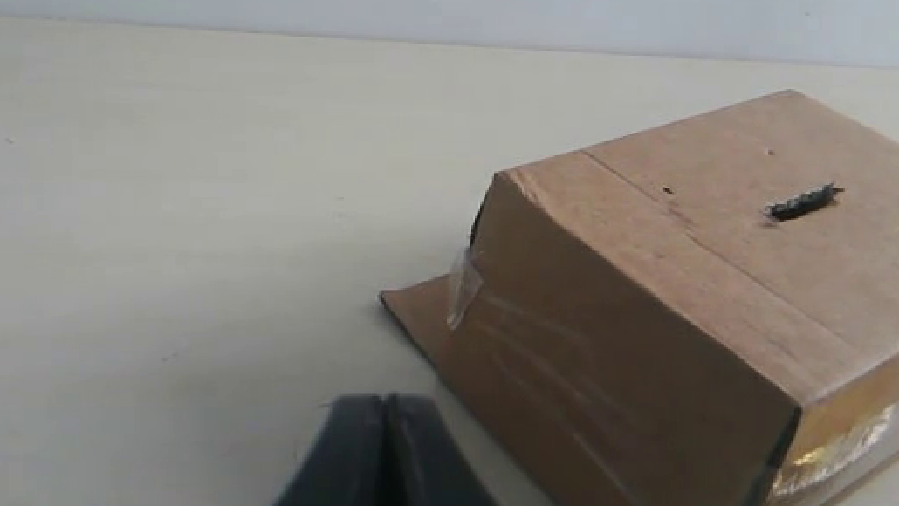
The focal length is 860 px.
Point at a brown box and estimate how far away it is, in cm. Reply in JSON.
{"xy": [697, 363], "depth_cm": 25.4}
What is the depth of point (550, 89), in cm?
63.2
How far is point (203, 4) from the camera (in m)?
0.640
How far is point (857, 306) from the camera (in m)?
0.272
